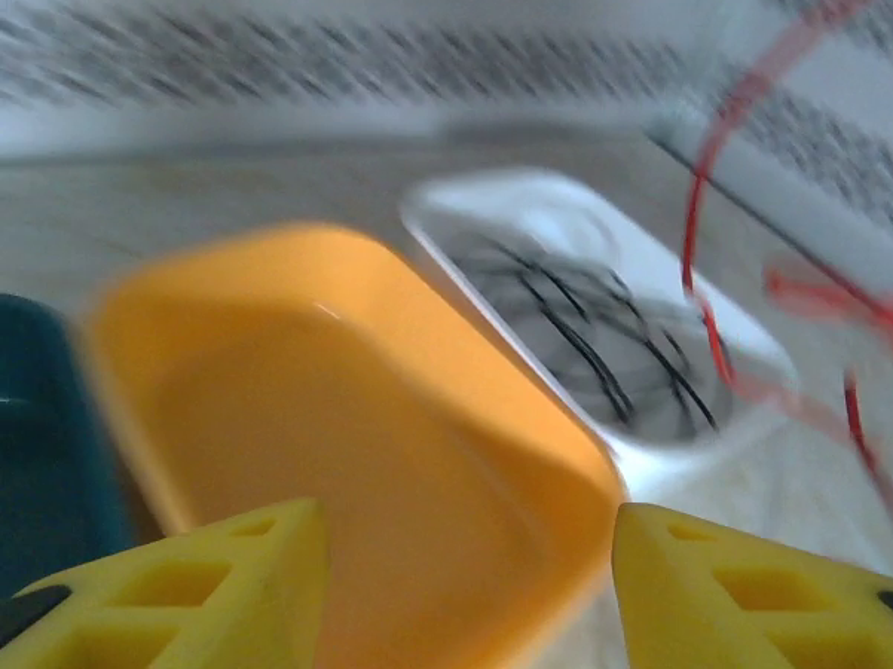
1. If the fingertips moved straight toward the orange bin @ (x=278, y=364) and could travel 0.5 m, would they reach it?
yes
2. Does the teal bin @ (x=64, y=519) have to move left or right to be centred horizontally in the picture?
right
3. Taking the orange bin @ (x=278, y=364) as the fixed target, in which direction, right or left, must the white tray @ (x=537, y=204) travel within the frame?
left
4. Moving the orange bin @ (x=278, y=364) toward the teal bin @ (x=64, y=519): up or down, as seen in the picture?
down
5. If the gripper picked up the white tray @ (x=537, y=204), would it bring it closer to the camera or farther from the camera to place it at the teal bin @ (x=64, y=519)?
closer
